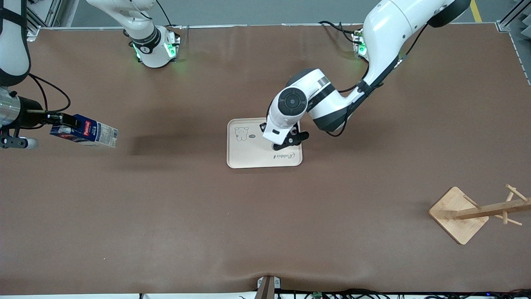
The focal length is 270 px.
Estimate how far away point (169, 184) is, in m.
1.087
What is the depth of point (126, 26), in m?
1.058
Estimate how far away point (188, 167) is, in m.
1.114
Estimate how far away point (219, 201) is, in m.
1.063
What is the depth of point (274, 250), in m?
0.993
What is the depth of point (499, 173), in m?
1.074
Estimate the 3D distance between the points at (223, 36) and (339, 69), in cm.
57.9
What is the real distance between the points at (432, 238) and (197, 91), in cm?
111.7
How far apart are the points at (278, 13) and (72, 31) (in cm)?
162.7
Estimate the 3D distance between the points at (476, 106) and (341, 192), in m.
0.723
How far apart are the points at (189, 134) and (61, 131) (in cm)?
46.5
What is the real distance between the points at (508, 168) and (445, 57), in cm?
55.6
